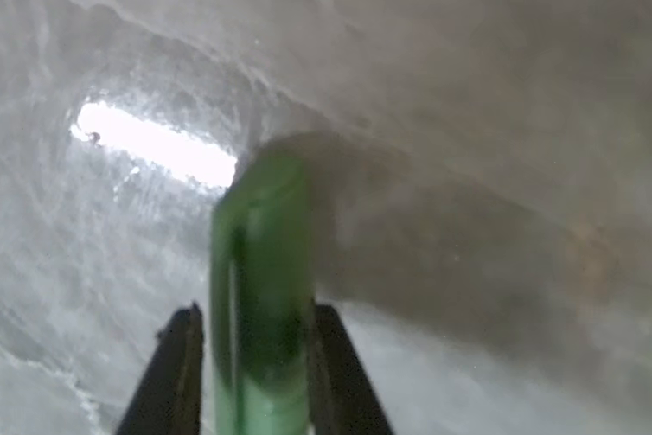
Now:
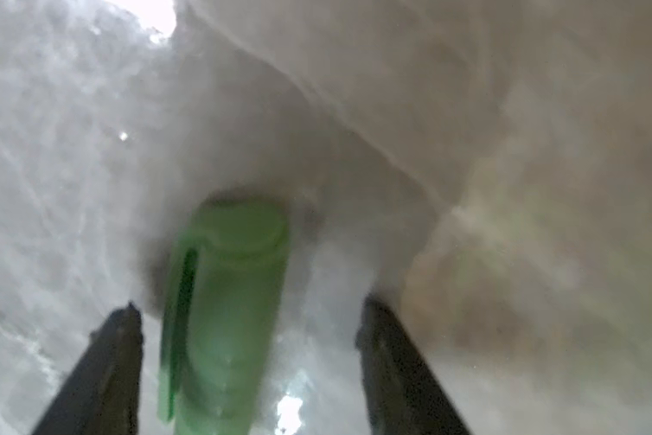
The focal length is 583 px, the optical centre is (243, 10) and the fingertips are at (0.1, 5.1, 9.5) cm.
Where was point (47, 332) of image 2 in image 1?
[79, 359]
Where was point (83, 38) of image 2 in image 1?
[52, 59]
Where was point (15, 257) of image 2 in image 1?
[41, 281]
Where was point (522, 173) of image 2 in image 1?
[391, 77]
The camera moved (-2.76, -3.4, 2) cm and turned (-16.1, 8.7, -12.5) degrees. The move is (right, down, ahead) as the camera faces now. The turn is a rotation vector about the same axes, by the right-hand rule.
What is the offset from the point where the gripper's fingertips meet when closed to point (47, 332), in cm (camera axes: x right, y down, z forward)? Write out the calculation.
In image 1: (79, 359)
Lens distortion: small
Without the rotation = (79, 359) rotated by (16.1, -8.7, 12.5) degrees = (-50, 130)
Parallax in y = 130 − 332 = -202 px
Pixels from centre = 130 − 10 = 120 px
Depth = (focal length × move down − pixels from centre × move ahead) / parallax = (583 × (-3.4) − 120 × 2) / (-202) = (-1982.2 − 240) / (-202) = -2222.2 / (-202) = 11.0 cm
Right of the camera ≈ -3.7 cm
Down from the camera ≈ 5.7 cm
From the fingertips = (right, down, depth) − fingertips = (-3.7, 5.7, 11.0) − (0.1, 5.1, 9.5) = (-3.8, 0.6, 1.5) cm
If I closed now, would that point be between the fingertips? maybe
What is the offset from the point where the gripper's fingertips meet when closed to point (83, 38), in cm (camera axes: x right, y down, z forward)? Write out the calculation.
In image 1: (52, 59)
Lens distortion: small
Without the rotation = (52, 59) rotated by (16.1, -8.7, 12.5) degrees = (-47, -165)
Parallax in y = -165 − 38 = -203 px
Pixels from centre = -165 − 10 = -175 px
Depth = (focal length × move down − pixels from centre × move ahead) / parallax = (583 × (-3.4) − (-175) × 2) / (-203) = (-1982.2 − (-350)) / (-203) = -1632.2 / (-203) = 8.0 cm
Right of the camera = (x − centre x) × depth / focal length = (83 − 243) × 8.0 / 583 = -2.2 cm
Down from the camera = (y − centre y) × depth / focal length = (38 − 10) × 8.0 / 583 = 0.4 cm
From the fingertips = (right, down, depth) − fingertips = (-2.2, 0.4, 8.0) − (0.1, 5.1, 9.5) = (-2.3, -4.7, -1.5) cm
If I closed now, would that point be between the fingertips? no
